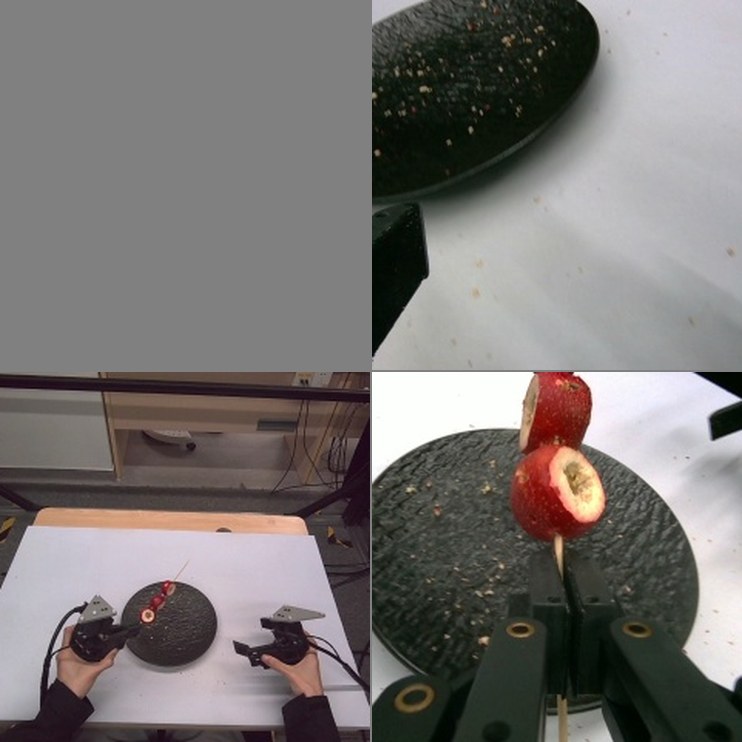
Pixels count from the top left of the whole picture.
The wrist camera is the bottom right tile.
pixel (394, 560) → the skewer at pixel (557, 553) length: 11.5 centimeters
pixel (445, 406) camera depth: 29.7 centimeters
pixel (466, 437) vs pixel (394, 560) depth delta: 7.1 centimeters
